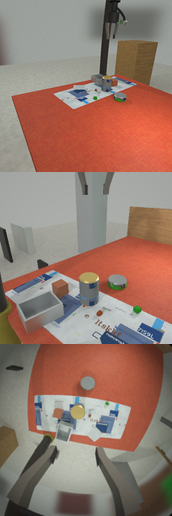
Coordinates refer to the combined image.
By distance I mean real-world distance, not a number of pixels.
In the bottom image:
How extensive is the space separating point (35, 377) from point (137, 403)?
0.739m

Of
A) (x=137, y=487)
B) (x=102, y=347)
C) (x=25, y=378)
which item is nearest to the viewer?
(x=102, y=347)

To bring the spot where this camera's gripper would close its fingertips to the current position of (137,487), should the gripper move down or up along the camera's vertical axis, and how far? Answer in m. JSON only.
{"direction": "down", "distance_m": 1.322}

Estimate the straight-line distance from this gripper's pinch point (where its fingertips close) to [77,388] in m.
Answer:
0.403

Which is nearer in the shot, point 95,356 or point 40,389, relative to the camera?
point 95,356

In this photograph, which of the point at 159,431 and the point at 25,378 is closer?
the point at 25,378

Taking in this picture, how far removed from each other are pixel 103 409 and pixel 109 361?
0.330 meters

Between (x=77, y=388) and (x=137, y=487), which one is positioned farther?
(x=137, y=487)

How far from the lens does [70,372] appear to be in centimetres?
35.6

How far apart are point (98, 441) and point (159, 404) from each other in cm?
187.4

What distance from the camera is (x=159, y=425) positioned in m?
1.401

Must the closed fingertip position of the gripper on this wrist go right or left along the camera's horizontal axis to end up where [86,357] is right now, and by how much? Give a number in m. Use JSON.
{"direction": "right", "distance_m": 0.028}

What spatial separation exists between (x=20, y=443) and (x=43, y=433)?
1798 millimetres

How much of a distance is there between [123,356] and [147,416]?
0.500 metres

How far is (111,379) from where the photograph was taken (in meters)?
0.379

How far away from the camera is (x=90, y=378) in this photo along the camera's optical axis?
13.81 inches

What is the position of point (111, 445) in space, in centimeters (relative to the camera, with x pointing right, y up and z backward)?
(21.3, -12.5, -60.9)

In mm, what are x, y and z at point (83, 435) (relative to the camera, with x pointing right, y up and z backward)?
(-15, -41, -556)

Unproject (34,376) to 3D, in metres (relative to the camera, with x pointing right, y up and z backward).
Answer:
(-0.338, 0.357, -0.336)

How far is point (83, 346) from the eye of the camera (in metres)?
0.267

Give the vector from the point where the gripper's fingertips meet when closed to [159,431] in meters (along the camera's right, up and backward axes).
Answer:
(2.151, -0.014, -1.382)

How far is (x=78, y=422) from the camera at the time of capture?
1.664 feet

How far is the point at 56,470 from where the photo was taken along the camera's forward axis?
2012 millimetres

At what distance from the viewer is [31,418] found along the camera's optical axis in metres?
0.475

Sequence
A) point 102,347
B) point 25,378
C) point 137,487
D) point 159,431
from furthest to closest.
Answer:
point 159,431 > point 137,487 > point 25,378 > point 102,347

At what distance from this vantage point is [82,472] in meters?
2.058

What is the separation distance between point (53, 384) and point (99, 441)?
51.4cm
